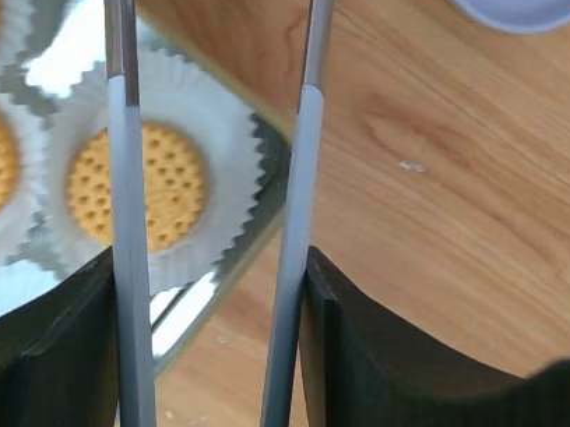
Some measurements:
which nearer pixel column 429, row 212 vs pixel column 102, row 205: pixel column 102, row 205
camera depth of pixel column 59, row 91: 7.8 inches
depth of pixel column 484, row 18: 8.4 inches
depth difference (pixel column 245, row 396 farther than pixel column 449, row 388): 7.5 inches
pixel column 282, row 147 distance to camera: 8.5 inches
